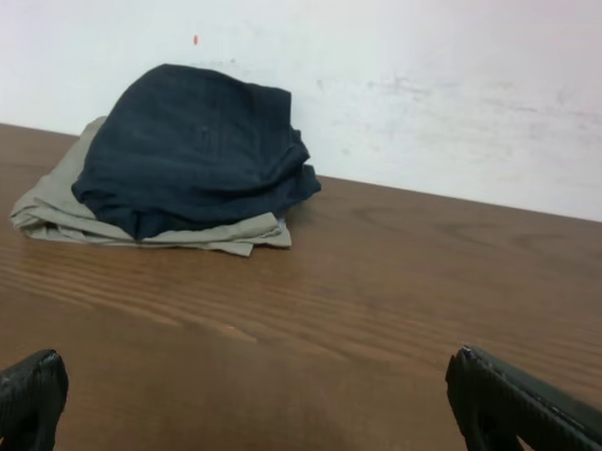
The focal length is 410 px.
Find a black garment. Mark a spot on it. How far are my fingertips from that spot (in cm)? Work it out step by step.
Where the fingertips would meet: at (254, 370), depth ~ 9.5 cm
Black garment: at (198, 154), depth ~ 43.9 cm
Forward = object depth - fingertip depth = 43.9 - 9.5 = 34.4 cm
Right of the fingertips ~ -6.4 cm
Down from the fingertips ~ -11.2 cm
Straight-line distance = sqrt(forward**2 + right**2 + down**2) = sqrt(34.4**2 + (-6.4)**2 + (-11.2)**2) = 36.7 cm
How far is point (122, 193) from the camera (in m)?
0.40
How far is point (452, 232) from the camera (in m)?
0.51
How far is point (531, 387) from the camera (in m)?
0.07
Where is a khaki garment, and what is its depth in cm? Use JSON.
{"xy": [50, 217], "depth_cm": 39.3}
